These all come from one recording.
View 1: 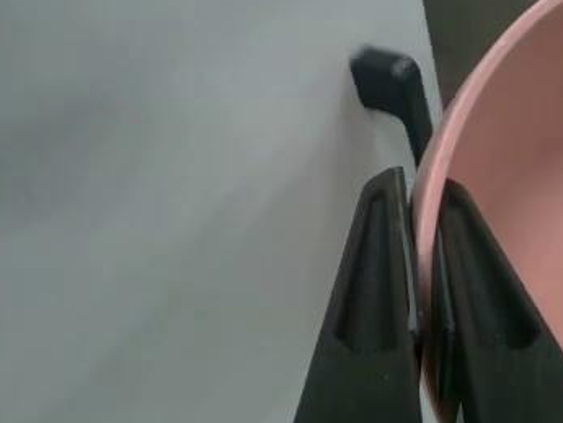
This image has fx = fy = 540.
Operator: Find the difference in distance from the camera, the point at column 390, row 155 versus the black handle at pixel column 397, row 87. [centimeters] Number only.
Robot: 4.3
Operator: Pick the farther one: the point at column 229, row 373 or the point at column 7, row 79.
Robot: point at column 229, row 373
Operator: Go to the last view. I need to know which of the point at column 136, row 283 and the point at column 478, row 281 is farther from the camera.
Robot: point at column 136, row 283
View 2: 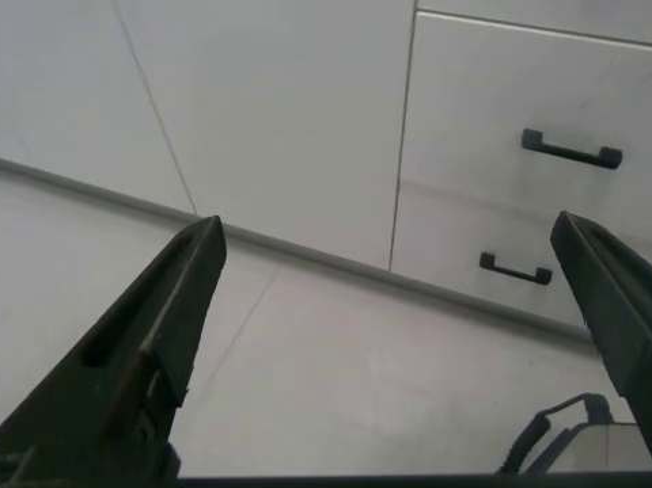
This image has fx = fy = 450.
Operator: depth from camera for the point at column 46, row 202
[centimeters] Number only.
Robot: 109.0
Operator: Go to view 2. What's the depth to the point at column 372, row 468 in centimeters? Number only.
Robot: 67.4
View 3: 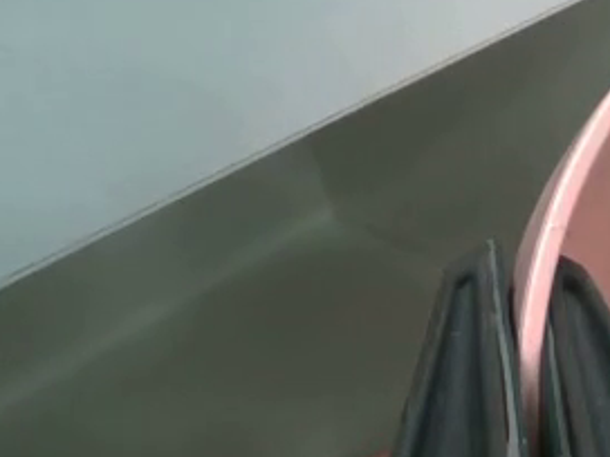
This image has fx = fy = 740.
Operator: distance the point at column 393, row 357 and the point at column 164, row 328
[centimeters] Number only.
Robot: 20.4
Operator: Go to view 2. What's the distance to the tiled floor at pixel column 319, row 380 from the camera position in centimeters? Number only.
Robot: 76.7
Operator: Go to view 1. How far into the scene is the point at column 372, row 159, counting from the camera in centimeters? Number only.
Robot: 19.2
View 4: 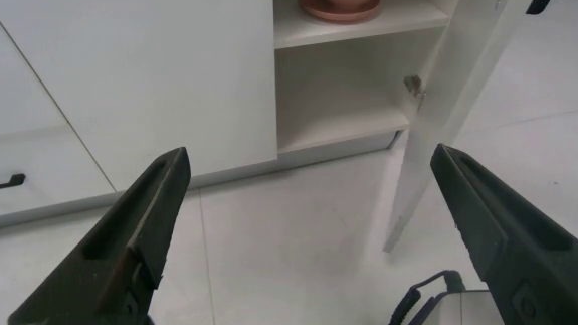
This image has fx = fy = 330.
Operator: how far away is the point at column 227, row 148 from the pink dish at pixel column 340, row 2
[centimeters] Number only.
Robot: 38.4
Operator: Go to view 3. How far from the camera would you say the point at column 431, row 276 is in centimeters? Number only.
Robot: 61.4
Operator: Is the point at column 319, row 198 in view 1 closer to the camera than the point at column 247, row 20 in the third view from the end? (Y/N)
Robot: Y
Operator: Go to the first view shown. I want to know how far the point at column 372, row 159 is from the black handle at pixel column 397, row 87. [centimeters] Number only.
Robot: 4.1
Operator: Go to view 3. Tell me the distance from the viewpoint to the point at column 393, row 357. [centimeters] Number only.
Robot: 53.9
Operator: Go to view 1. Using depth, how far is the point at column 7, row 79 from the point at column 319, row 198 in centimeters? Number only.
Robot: 9.7
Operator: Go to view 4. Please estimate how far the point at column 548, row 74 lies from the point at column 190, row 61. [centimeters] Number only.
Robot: 140.8
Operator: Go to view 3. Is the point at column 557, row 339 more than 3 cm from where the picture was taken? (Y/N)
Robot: Y
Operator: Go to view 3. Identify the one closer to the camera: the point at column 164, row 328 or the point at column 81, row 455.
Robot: point at column 81, row 455
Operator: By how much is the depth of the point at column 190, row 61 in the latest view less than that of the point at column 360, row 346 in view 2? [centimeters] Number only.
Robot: 23.0
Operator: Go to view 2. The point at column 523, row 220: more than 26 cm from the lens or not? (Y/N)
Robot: Y
